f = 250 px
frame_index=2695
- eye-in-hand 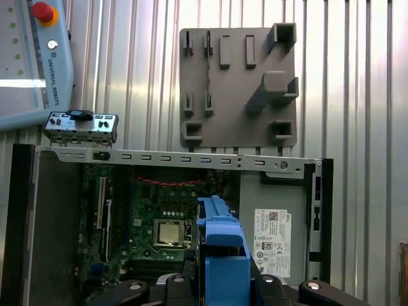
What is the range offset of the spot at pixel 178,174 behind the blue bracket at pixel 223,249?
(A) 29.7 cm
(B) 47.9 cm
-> A
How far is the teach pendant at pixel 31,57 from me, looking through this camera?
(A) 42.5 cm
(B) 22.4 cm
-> A
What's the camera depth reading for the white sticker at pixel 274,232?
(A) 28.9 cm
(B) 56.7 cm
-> A
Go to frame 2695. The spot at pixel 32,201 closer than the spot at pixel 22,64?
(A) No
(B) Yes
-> B
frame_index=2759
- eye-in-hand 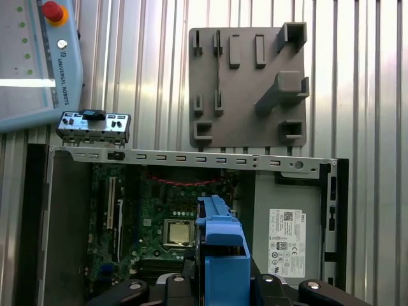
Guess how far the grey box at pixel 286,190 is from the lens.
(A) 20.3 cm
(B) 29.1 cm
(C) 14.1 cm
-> B
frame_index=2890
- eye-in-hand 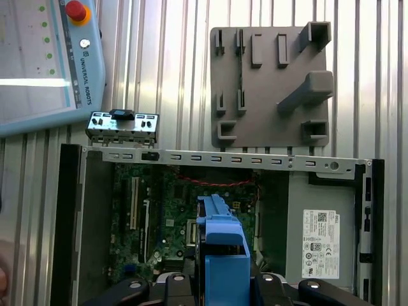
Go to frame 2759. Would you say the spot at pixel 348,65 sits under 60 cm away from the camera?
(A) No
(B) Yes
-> B
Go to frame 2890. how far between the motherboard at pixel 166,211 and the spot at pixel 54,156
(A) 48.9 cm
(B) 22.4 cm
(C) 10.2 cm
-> B
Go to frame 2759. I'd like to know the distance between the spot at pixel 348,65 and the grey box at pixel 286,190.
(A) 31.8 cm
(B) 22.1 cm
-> A
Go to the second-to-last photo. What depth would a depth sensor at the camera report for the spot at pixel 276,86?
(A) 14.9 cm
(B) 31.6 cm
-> B
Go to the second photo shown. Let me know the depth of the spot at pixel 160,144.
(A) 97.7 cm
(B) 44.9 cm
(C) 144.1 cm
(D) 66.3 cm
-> B
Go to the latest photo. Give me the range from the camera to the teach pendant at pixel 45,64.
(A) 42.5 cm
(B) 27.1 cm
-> A
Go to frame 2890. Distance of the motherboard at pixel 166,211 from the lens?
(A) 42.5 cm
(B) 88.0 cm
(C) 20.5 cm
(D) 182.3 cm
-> A
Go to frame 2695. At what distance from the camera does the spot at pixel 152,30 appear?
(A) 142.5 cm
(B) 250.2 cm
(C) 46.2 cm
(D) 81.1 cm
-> C
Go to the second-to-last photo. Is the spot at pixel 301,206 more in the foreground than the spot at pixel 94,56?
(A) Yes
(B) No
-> A
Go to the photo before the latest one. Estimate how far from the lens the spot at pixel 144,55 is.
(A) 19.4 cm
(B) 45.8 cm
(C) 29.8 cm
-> B
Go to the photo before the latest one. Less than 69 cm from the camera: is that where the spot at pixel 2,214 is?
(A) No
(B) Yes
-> B
